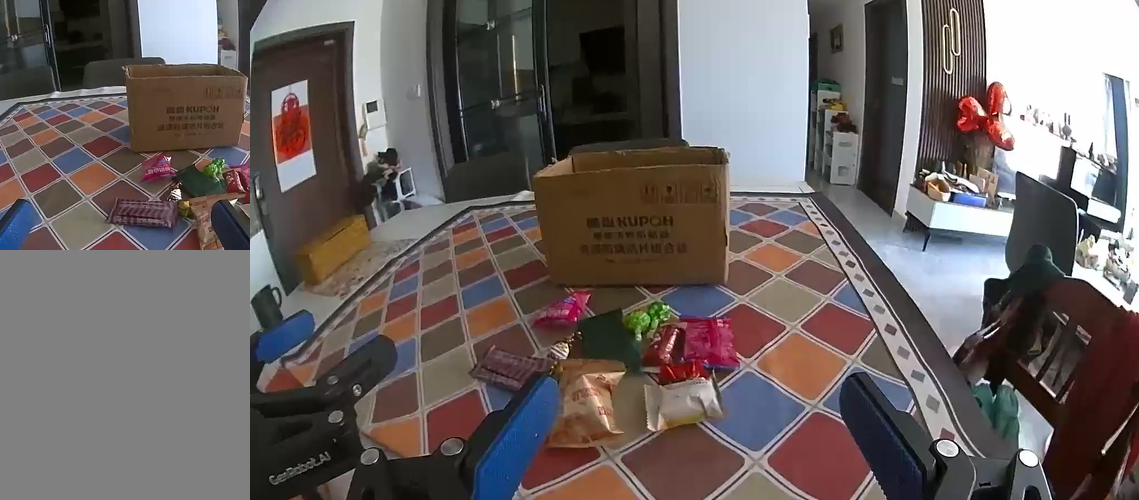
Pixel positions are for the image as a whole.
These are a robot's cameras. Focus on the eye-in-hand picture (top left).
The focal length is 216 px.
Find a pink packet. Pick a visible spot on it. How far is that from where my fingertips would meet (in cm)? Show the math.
Where the fingertips would meet: pixel (121, 196), depth ≈ 13.1 cm
Pink packet: pixel (157, 168), depth ≈ 33.6 cm
Ahead = object depth - fingertip depth = 33.6 - 13.1 = 20.5 cm
Right of the fingertips ≈ 5.7 cm
Down from the fingertips ≈ 1.1 cm
Distance = sqrt(ahead^2 + right^2 + down^2) = sqrt(20.5^2 + 5.7^2 + 1.1^2) = 21.3 cm
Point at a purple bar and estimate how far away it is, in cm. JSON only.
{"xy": [143, 213], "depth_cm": 27.7}
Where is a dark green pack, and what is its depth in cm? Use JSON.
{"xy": [198, 181], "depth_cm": 32.1}
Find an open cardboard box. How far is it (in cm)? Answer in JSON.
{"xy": [186, 108], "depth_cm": 37.2}
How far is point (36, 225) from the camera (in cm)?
28.2
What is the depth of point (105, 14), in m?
1.589
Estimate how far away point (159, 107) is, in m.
0.374
